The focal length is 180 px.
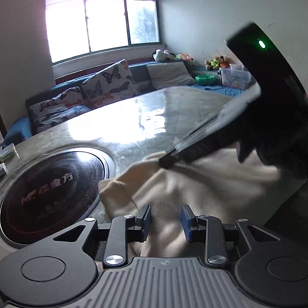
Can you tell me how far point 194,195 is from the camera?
0.17m

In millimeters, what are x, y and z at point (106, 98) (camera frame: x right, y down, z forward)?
(-540, -625, 1852)

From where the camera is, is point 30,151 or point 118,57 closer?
point 30,151

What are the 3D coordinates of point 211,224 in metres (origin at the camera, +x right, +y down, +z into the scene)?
(0.033, 0.040, 0.092)

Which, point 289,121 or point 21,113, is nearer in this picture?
point 289,121

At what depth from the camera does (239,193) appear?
15.6 centimetres

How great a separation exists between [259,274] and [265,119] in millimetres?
114

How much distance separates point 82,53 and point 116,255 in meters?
3.02

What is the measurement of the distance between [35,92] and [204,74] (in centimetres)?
220.2

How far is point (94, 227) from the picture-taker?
87mm

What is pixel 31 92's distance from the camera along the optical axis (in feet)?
5.18

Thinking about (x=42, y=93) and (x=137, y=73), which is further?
(x=137, y=73)

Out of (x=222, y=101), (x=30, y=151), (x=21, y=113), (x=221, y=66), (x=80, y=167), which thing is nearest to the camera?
(x=80, y=167)

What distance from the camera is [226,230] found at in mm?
86

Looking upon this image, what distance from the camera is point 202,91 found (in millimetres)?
642

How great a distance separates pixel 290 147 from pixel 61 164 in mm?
363

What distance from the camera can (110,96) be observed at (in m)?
1.87

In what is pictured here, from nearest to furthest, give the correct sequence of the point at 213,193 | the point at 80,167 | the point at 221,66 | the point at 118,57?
the point at 213,193 → the point at 80,167 → the point at 221,66 → the point at 118,57

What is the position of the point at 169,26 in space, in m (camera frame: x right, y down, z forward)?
(0.231, -2.314, 2.549)

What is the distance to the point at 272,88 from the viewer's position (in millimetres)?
102

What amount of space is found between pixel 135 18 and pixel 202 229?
344.2 centimetres

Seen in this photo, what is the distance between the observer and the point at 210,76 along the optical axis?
6.911ft

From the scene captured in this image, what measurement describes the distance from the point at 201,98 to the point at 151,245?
0.52 m
